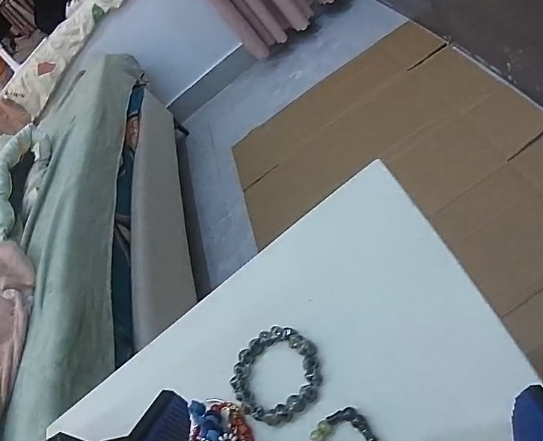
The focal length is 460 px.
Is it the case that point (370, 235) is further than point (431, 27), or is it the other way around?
point (431, 27)

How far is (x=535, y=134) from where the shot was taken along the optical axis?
78.1 cm

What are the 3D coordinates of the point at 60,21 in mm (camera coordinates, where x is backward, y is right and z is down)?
(-1662, -910, -839)

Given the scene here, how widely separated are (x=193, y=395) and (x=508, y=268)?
1.870ft

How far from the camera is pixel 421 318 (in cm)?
23.7

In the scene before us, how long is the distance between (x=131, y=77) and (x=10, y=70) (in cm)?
65.6

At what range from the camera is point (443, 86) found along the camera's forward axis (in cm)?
102.2

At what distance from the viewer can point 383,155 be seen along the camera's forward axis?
1013 millimetres

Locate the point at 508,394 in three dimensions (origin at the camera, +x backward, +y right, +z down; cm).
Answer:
(-18.2, 10.8, 8.0)

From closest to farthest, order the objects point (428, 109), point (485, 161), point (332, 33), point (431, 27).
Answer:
point (485, 161), point (428, 109), point (431, 27), point (332, 33)

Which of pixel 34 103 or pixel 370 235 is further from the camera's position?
pixel 34 103

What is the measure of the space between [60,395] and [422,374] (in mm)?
469

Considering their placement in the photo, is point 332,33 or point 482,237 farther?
point 332,33

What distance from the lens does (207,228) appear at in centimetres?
130.3

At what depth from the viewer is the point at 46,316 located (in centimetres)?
61.5

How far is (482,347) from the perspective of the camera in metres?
0.204

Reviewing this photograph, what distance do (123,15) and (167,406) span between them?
1.740 m

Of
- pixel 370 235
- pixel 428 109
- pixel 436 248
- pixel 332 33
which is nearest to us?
pixel 436 248

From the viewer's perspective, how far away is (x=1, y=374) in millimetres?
571

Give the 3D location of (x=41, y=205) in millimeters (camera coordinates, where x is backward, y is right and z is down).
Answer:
(-924, -509, -42)

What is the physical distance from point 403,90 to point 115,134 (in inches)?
29.45

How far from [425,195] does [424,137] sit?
6.45 inches

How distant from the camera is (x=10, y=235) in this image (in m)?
0.877
